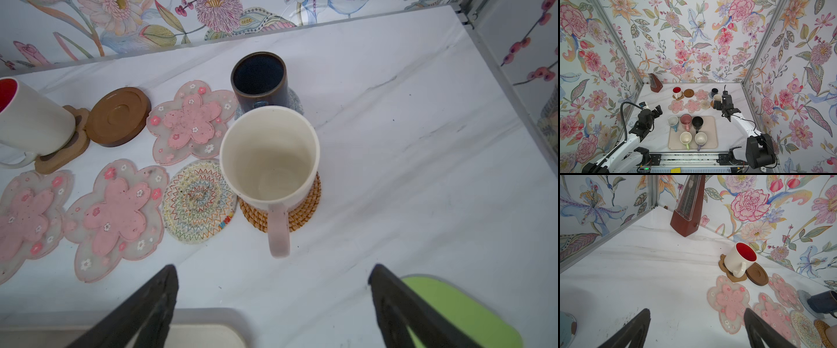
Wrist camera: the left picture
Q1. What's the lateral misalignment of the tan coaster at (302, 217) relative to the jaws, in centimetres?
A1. 4 centimetres right

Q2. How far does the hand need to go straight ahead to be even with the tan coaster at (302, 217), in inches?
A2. 5 inches

